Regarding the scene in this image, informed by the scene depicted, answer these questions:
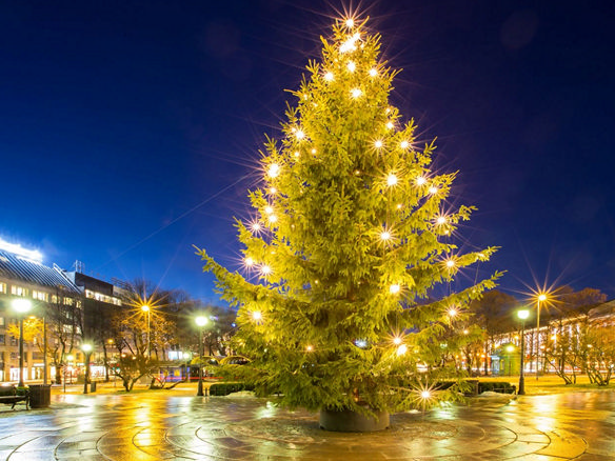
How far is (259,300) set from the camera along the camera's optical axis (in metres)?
13.5

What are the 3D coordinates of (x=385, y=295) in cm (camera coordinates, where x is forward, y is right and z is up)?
(1287, 194, -160)

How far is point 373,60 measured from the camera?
15220mm

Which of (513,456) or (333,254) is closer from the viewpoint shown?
(513,456)

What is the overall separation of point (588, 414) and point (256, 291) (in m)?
13.6

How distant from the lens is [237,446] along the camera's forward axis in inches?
460

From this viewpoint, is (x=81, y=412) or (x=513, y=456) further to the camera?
(x=81, y=412)

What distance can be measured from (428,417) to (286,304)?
6537 mm

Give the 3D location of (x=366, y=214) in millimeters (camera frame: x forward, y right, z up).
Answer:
(13559, 1551, 424)

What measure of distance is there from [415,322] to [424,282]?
43.9 inches

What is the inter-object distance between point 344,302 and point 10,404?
18041mm

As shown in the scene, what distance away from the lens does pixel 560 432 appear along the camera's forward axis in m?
13.6

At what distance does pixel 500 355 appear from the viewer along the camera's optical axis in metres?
58.4

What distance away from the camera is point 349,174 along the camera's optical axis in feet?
46.4

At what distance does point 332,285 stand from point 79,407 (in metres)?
15.0

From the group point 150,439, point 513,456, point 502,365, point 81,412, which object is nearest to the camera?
point 513,456

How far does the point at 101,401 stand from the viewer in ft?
87.8

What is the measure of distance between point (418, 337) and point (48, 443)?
922cm

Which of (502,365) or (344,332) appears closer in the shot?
(344,332)

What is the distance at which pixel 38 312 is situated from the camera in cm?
8049

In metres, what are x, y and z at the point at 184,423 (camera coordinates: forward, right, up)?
(15.92, -3.66, -5.80)

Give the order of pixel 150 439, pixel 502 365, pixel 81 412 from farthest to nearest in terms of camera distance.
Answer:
pixel 502 365
pixel 81 412
pixel 150 439

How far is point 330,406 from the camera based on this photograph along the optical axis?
13575 mm
